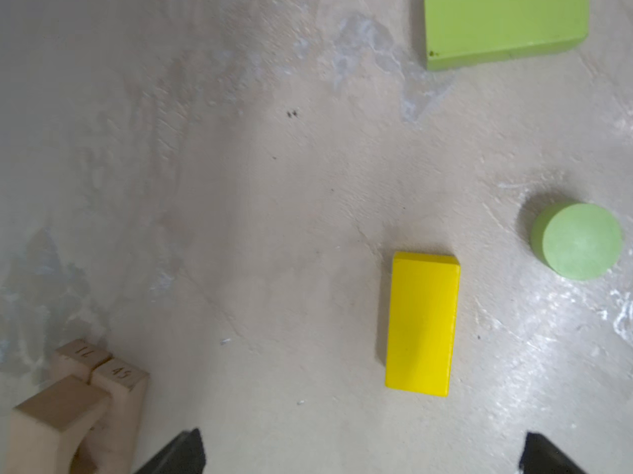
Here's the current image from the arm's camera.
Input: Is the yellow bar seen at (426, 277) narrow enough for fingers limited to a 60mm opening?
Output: Yes.
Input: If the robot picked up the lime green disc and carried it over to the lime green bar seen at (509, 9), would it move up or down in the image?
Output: Up.
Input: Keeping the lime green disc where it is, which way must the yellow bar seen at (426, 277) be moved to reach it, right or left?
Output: Right.
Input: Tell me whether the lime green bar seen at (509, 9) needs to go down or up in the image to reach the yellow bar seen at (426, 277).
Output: Down.
